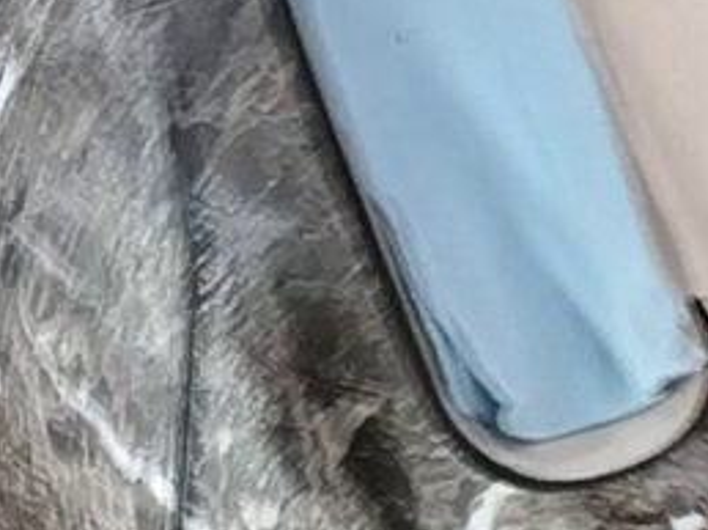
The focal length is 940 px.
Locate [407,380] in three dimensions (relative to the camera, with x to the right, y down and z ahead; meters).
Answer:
(0.012, 0.025, 0.206)

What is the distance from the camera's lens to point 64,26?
27.3 cm

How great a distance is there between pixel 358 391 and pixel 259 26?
10.0cm

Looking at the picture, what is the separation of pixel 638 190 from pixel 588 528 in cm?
6.8

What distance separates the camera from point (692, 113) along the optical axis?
17.8 centimetres

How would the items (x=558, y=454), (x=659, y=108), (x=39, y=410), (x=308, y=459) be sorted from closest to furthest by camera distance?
(x=558, y=454), (x=659, y=108), (x=308, y=459), (x=39, y=410)

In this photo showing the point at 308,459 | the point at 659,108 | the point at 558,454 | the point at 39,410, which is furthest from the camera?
the point at 39,410

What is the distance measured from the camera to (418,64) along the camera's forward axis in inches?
7.92

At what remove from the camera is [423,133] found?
0.618 ft

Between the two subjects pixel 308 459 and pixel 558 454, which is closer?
pixel 558 454

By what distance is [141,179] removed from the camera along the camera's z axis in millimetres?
248

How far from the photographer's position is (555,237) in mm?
186

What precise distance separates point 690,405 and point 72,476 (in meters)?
0.15

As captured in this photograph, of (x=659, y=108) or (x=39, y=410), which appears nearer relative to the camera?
(x=659, y=108)

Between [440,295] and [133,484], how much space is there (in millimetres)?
109

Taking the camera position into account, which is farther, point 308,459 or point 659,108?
point 308,459

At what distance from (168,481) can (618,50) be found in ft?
0.47

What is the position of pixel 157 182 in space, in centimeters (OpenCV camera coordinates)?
(-5.2, -2.2, 24.5)

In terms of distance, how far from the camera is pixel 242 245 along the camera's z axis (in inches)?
9.05

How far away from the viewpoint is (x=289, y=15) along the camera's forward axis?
17.8 centimetres

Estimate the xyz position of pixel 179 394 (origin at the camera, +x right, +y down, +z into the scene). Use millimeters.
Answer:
(-43, 32, 229)

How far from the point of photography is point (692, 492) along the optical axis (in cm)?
17.6

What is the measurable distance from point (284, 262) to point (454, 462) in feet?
0.21
